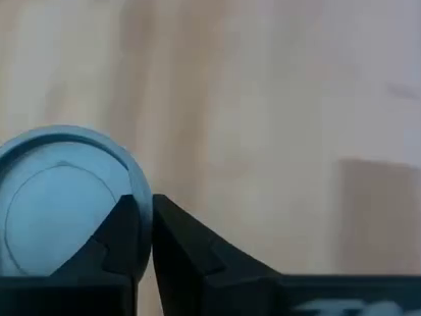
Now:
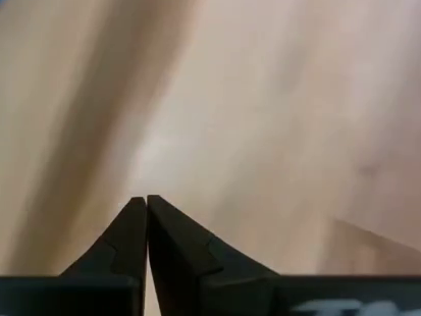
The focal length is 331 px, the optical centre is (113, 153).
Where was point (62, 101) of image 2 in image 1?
out of view
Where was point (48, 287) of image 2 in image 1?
on the gripper
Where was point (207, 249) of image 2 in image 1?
on the gripper
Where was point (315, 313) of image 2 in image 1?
on the gripper
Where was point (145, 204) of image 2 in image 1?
on the gripper
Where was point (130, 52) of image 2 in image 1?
out of view
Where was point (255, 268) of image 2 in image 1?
on the gripper
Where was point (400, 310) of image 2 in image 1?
on the gripper
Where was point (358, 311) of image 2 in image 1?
on the gripper
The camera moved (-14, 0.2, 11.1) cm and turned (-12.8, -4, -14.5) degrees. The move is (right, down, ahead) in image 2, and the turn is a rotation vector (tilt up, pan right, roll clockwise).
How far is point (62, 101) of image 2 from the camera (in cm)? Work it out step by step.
Match in image 1: out of view, so can't triangulate
Depth by eye ≈ 13.8 cm
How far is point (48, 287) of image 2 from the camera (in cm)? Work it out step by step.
Match in image 1: it moves with the camera, so can't triangulate
Depth by eye ≈ 3.5 cm
